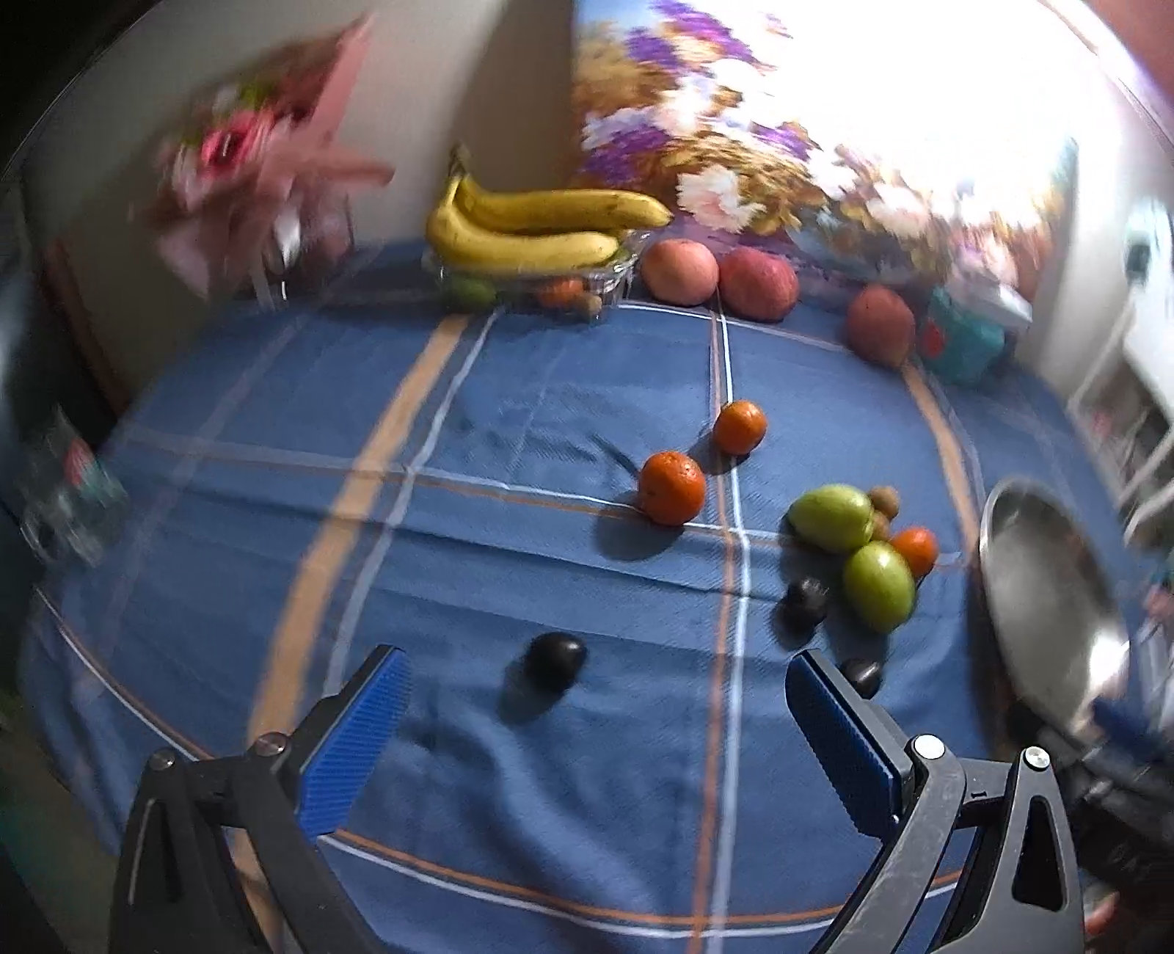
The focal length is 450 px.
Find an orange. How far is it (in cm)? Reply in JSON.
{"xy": [670, 492], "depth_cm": 23.5}
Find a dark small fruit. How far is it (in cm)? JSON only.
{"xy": [552, 664], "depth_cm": 19.4}
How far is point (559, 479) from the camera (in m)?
0.270
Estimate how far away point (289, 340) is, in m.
0.362
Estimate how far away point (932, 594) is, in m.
0.233
